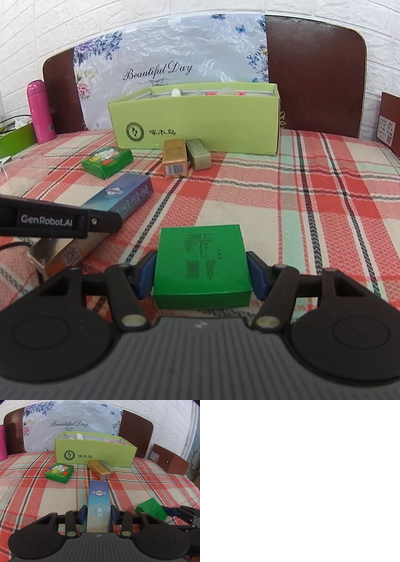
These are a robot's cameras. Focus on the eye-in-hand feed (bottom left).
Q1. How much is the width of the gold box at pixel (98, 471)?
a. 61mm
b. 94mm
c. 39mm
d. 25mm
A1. c. 39mm

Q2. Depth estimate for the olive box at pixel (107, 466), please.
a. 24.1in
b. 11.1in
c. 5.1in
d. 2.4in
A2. b. 11.1in

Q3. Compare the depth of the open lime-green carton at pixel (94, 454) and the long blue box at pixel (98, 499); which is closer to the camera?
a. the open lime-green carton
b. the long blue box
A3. b. the long blue box

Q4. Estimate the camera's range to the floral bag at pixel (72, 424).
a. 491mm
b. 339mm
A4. b. 339mm

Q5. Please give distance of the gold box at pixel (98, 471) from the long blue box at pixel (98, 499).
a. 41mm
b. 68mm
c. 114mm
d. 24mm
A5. c. 114mm

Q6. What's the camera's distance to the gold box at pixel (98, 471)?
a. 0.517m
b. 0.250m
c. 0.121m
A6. b. 0.250m

